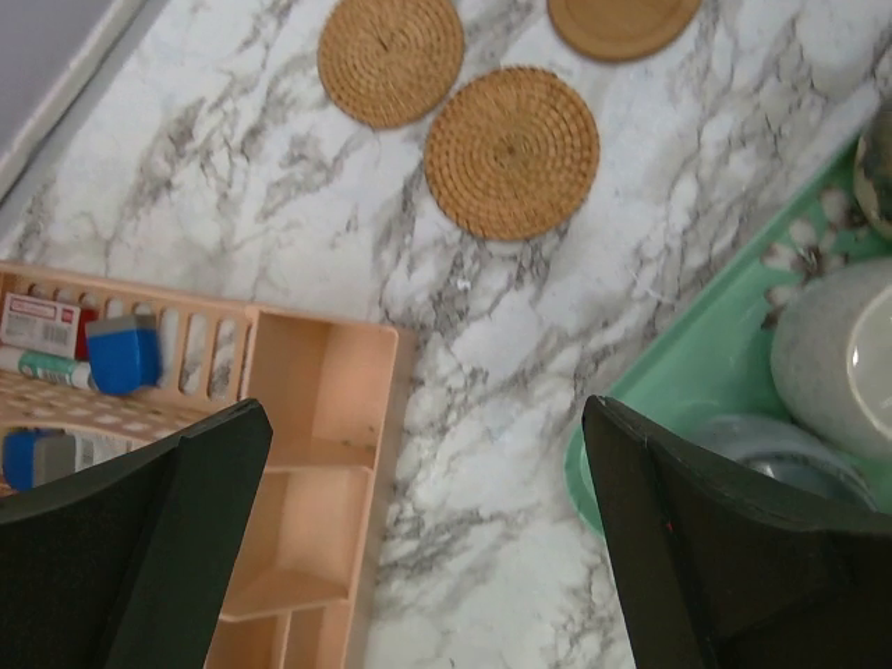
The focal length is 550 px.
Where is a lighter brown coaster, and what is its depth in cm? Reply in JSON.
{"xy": [605, 28], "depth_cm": 32.3}
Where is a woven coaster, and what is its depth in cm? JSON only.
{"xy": [512, 142], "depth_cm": 33.5}
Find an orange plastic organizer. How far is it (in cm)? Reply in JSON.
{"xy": [329, 379], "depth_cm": 36.2}
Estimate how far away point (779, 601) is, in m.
0.063
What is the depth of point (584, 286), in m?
0.331
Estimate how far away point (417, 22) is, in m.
0.350
